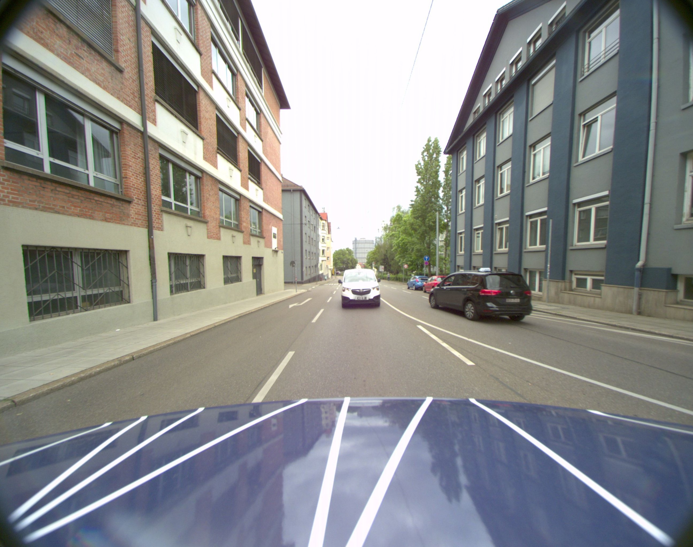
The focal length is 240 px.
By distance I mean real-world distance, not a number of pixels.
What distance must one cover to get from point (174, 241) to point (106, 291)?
3033 mm

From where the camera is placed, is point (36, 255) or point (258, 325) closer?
point (36, 255)

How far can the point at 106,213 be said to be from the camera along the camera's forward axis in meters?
6.59

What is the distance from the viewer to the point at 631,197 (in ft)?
29.1

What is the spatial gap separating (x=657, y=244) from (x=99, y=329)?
1721 cm

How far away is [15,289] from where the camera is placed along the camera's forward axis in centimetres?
473

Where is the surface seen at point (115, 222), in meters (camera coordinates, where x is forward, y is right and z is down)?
(6.85, -6.53, -1.52)

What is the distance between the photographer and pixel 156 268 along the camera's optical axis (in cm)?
825

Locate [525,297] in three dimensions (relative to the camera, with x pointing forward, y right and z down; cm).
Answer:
(649, 473, 56)

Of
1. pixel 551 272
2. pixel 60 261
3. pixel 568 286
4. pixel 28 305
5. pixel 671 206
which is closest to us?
pixel 28 305

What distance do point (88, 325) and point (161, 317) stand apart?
2.37m

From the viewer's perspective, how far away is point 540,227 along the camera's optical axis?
1350 cm

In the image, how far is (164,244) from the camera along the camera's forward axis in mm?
8584

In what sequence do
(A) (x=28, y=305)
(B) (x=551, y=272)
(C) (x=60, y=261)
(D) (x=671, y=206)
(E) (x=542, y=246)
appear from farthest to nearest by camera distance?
(E) (x=542, y=246), (B) (x=551, y=272), (D) (x=671, y=206), (C) (x=60, y=261), (A) (x=28, y=305)

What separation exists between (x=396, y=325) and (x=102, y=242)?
847cm

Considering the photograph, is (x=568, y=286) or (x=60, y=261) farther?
(x=568, y=286)

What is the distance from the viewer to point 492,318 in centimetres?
683

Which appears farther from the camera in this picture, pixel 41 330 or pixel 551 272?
pixel 551 272

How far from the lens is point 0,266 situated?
4.52m

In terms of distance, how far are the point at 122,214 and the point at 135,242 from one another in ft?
2.74

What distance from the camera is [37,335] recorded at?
16.6 feet

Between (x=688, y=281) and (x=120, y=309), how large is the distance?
1739cm

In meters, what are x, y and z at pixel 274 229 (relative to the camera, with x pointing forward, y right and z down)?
(21.29, -6.42, -4.08)
